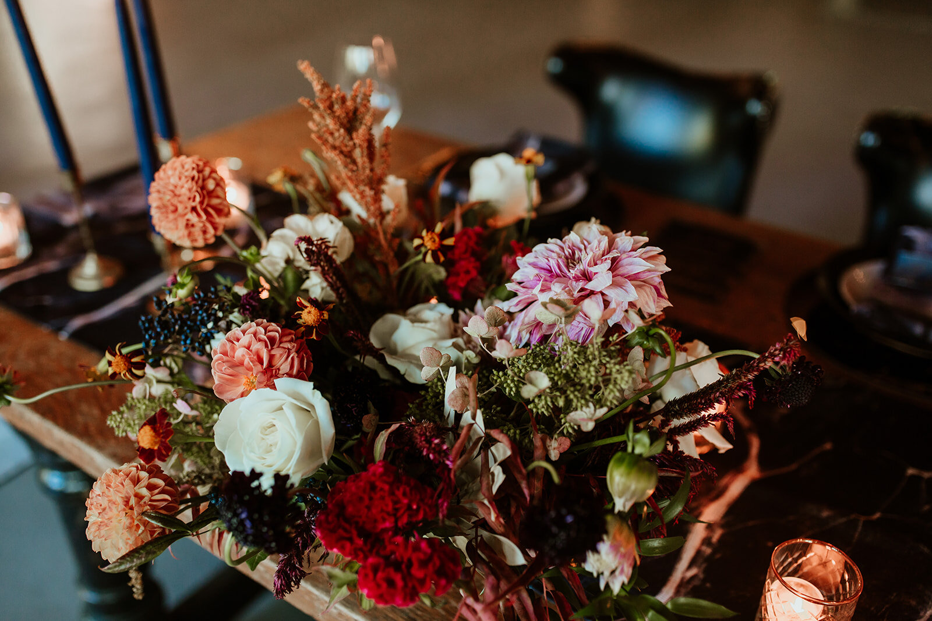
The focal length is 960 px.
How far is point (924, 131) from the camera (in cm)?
135.8
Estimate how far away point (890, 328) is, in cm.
110.6
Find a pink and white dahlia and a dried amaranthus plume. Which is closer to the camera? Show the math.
Pink and white dahlia: pixel (587, 285), depth ~ 71.8 cm
Dried amaranthus plume: pixel (353, 153), depth ~ 80.1 cm
Compare the depths: 71.8 < 80.1
Closer to the camera: pink and white dahlia
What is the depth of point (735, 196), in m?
1.592
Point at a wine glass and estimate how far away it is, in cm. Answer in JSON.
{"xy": [378, 74], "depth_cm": 141.0}
